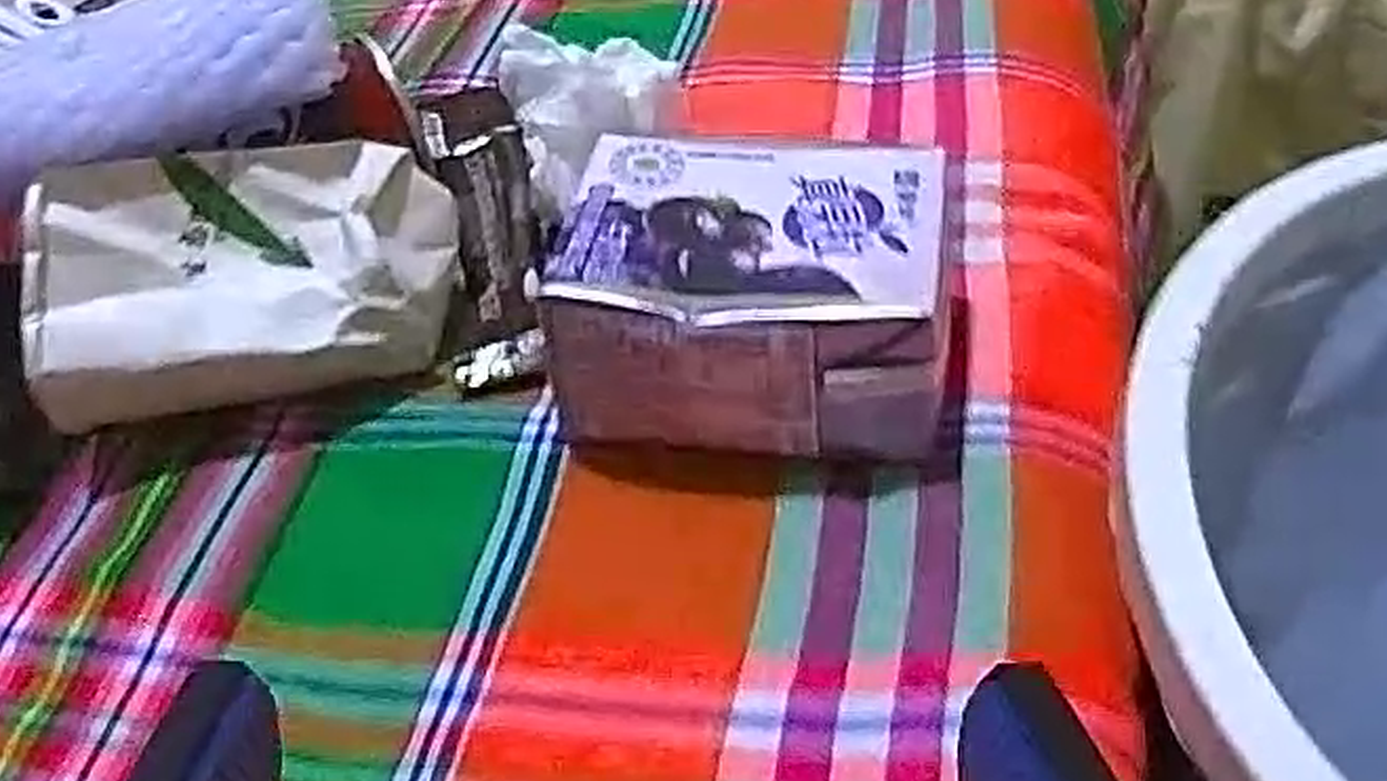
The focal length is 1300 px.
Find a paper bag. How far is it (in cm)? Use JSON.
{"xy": [236, 274], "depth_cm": 25.8}
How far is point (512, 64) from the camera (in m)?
0.298
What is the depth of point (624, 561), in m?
0.225
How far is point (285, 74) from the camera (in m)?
0.253
